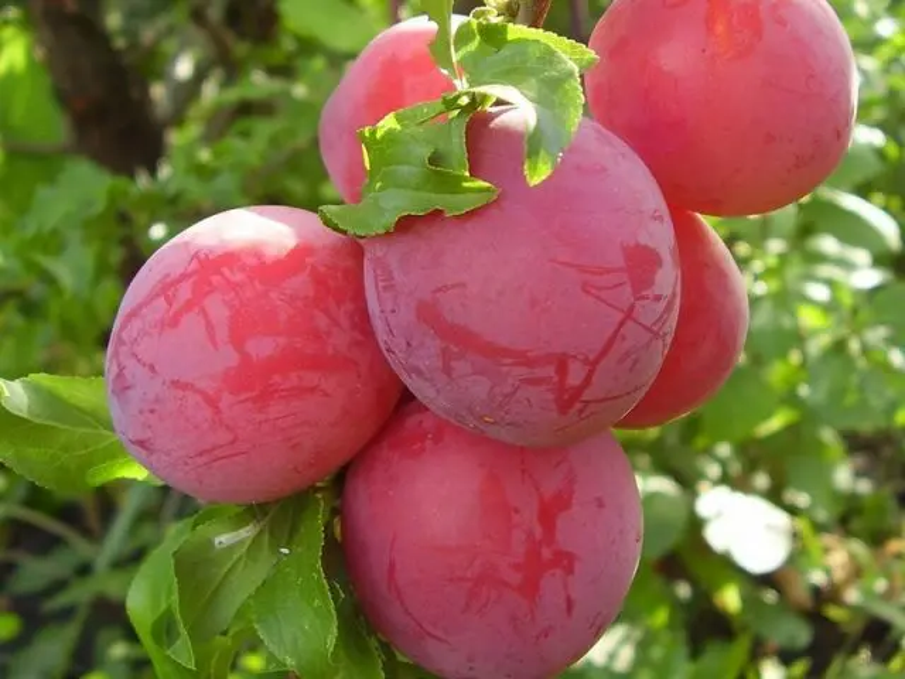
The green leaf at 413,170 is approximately 1.8 cm in width.
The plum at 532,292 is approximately 4.2 cm in width.
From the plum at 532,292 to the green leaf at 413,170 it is 2.6 cm.
